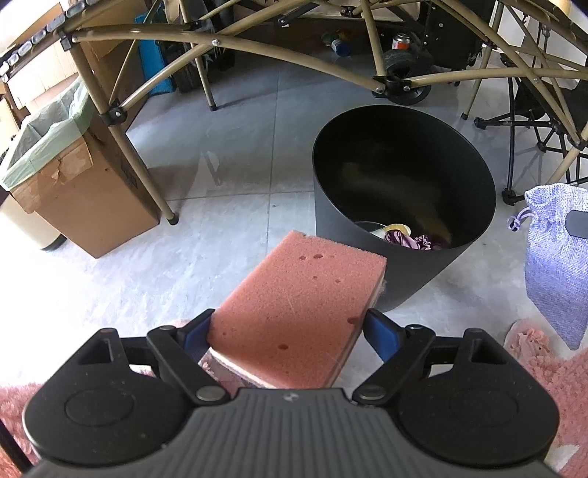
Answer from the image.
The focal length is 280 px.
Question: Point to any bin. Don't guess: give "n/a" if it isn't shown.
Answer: [401, 206]

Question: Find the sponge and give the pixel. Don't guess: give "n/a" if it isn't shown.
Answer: [300, 313]

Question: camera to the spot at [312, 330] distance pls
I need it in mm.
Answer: about 123 mm

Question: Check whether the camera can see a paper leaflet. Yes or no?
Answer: no

